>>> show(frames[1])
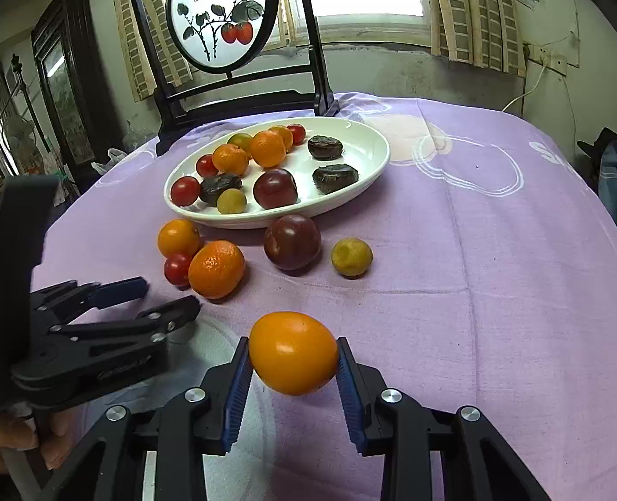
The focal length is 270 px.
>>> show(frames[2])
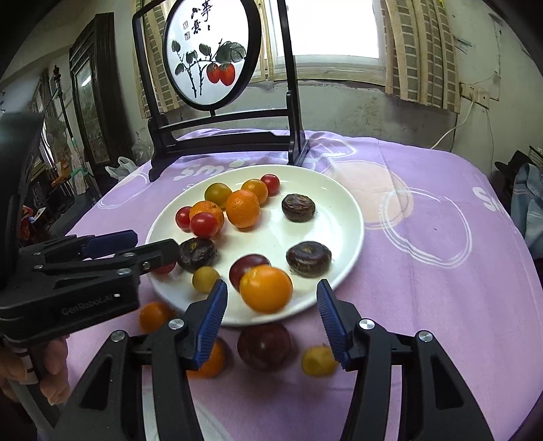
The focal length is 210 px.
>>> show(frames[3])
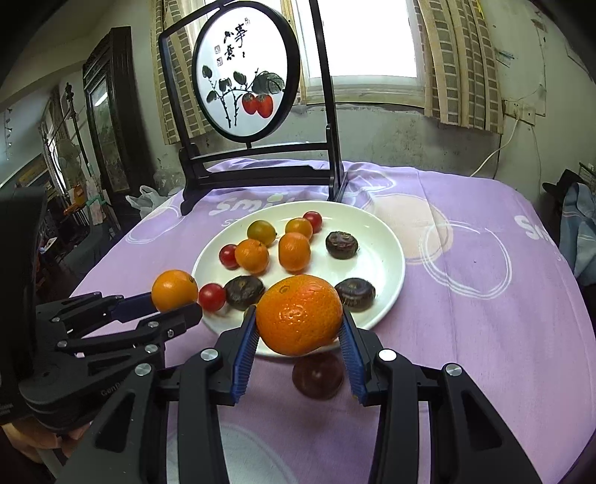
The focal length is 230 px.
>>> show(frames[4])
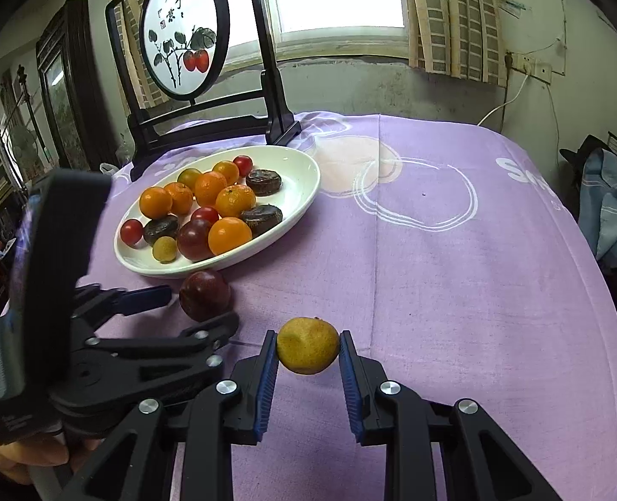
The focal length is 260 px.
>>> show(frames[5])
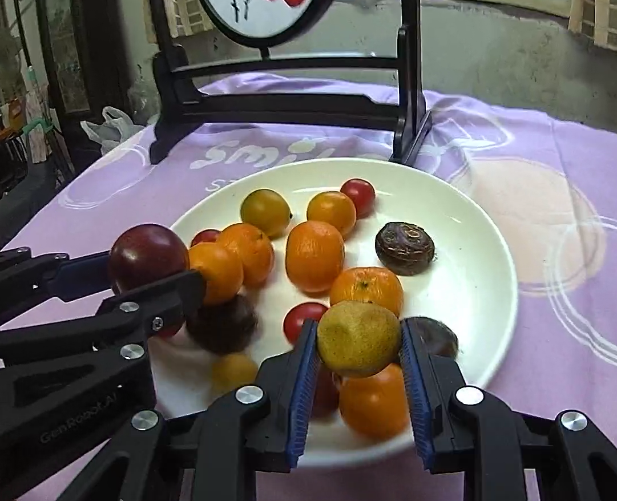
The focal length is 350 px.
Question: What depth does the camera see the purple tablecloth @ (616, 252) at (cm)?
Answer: 20.2 centimeters

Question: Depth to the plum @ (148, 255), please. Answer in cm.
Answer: 13.7 centimeters

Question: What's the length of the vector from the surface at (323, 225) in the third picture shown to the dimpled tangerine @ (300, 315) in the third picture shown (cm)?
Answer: 25.7 centimeters

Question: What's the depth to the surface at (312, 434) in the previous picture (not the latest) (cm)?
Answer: 12.7 centimeters

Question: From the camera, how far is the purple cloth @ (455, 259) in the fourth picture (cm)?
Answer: 20.0 centimeters

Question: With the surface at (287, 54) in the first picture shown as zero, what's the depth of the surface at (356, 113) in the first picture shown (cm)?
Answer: -44.5 centimeters

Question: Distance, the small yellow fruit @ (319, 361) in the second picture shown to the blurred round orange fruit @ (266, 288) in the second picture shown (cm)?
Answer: 6.8 centimeters

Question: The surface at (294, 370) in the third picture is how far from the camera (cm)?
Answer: 17.0 centimeters

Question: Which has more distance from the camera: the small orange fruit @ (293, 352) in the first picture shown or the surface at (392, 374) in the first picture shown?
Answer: the surface at (392, 374) in the first picture shown

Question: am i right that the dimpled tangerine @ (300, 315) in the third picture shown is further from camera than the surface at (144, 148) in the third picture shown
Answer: no

